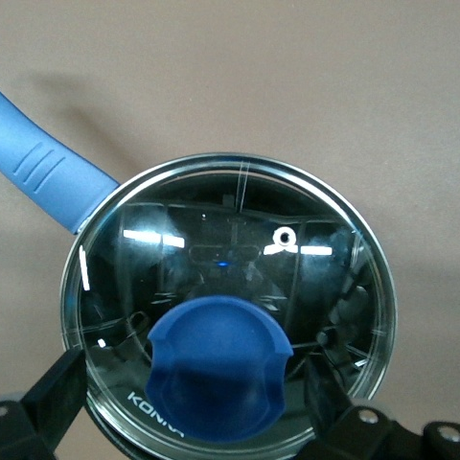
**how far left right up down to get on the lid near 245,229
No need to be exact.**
Right 22 mm / up 64 mm.

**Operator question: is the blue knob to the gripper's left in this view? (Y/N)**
N.

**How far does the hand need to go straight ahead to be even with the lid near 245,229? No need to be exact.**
11 mm.

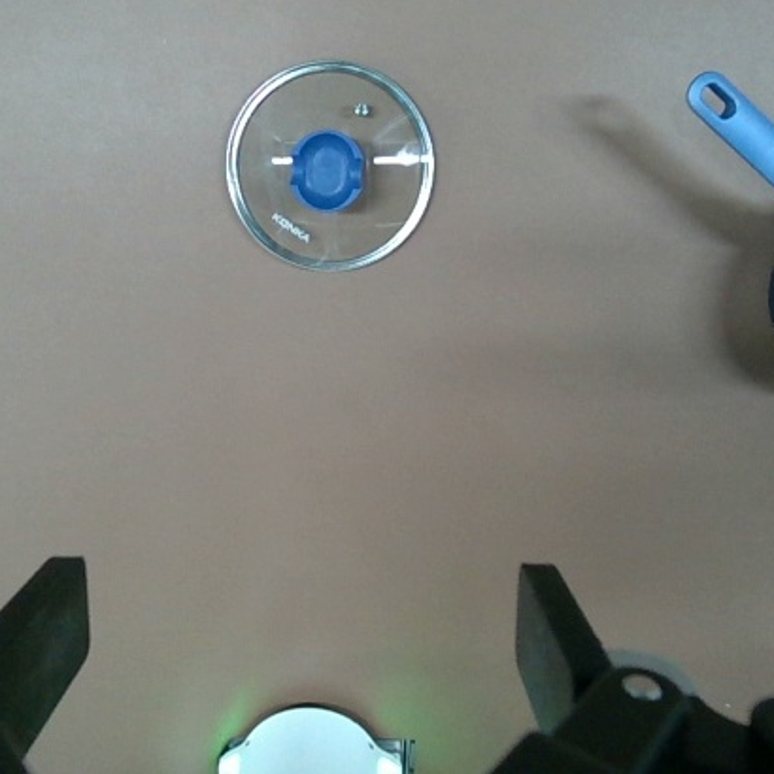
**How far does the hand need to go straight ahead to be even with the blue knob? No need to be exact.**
410 mm.

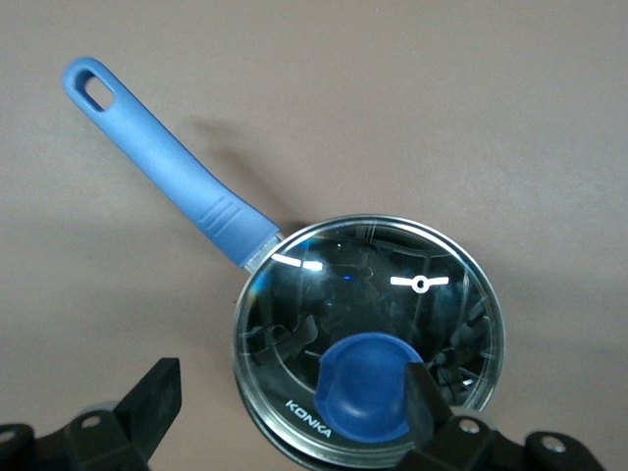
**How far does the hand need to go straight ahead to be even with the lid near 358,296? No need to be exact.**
70 mm.

